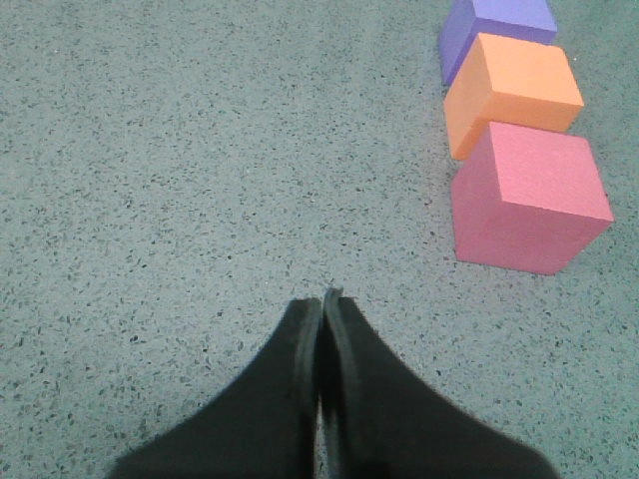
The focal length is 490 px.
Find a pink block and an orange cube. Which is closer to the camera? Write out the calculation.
Pink block: pixel (531, 205), depth ≈ 24.4 cm
Orange cube: pixel (511, 80), depth ≈ 29.7 cm
Comparison: 24.4 < 29.7
Closer: pink block
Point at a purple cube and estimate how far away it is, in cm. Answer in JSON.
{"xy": [520, 19], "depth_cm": 34.5}
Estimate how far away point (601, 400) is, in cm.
25.0
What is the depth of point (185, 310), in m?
0.24
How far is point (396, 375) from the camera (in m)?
0.08
